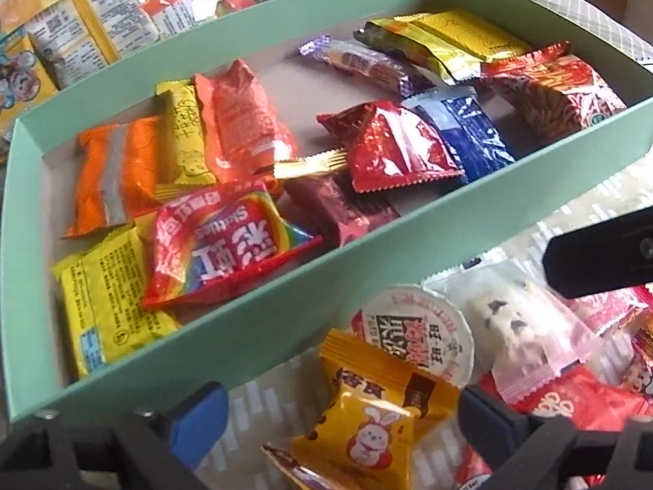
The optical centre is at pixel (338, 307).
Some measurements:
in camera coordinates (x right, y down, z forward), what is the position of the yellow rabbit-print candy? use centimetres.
(1.1, 5.0, 14.9)

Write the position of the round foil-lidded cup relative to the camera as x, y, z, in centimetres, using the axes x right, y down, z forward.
(3.1, 2.0, 16.8)

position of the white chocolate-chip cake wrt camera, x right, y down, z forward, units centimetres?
(7.2, 2.1, 16.4)

